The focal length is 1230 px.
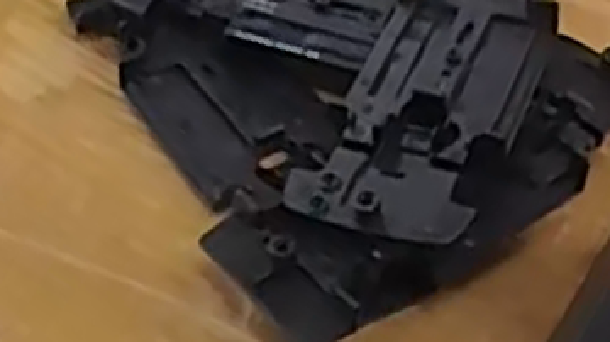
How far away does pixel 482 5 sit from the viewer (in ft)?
1.147

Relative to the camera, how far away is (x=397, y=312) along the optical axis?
0.311 meters

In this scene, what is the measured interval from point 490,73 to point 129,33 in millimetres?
104

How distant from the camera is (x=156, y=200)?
0.338m

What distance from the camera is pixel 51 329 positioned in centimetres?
31.0

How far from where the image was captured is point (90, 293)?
0.317 metres

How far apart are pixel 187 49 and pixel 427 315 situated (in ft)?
0.354

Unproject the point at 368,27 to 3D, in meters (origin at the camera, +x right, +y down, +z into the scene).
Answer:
(0.018, -0.041, 0.353)

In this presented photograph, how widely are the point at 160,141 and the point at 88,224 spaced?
0.108 feet

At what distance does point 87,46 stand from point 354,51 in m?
0.081

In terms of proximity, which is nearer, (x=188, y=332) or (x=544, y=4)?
(x=188, y=332)

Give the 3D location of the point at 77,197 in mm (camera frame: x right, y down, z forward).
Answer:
(-62, 7, 339)

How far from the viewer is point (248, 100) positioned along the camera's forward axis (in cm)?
35.2

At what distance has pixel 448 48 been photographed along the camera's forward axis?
0.340 meters

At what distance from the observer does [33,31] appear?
375 millimetres

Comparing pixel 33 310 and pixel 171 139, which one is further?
pixel 171 139

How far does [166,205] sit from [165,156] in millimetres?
16

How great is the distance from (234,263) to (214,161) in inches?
1.97

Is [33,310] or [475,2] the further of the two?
[475,2]

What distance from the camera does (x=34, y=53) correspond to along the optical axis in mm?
370

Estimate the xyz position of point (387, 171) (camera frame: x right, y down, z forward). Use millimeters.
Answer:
(21, 0, 307)
